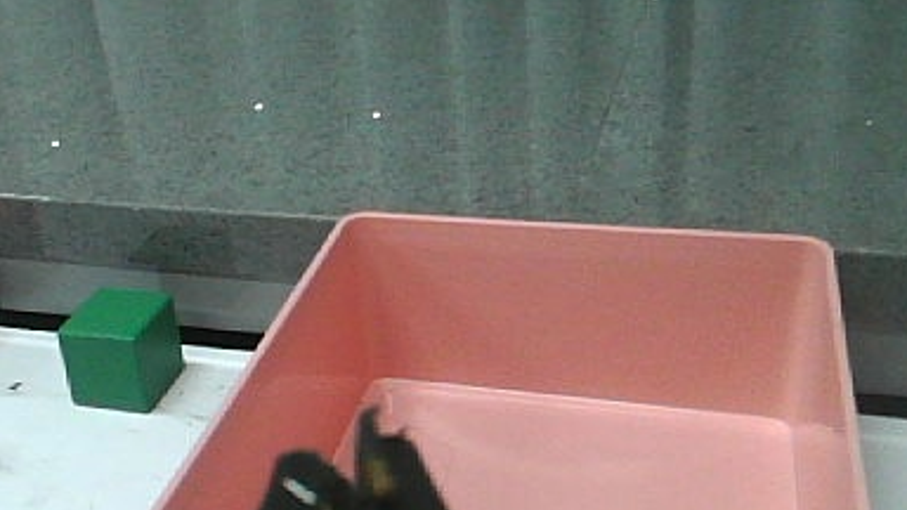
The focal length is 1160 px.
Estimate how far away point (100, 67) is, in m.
0.903
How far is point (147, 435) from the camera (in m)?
0.625
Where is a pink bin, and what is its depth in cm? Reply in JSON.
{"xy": [627, 409], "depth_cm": 60.3}
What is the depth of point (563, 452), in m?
0.576
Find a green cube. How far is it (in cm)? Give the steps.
Location: (124, 352)
Endpoints: (121, 289), (121, 409)
Apparent size = 409 - 289 = 120 px
Physical size ≈ 6.8 cm
Depth = focal length × physical size / apparent size = 1160 × 6.8 / 120 = 65.7 cm
